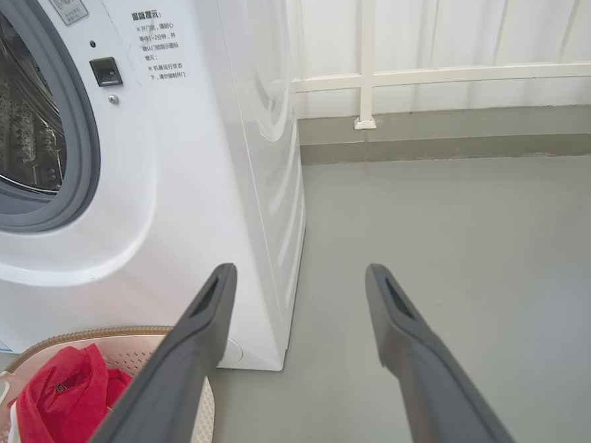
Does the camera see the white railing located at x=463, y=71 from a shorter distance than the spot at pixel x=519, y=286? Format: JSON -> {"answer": false}
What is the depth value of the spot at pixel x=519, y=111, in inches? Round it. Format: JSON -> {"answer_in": 48}
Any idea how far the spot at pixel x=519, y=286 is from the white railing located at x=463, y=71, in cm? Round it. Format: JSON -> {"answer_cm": 81}
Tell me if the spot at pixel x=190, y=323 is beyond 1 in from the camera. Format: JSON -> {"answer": true}
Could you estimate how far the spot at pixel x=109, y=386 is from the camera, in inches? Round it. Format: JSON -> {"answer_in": 18}
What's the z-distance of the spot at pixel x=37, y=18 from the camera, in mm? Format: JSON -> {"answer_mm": 271}
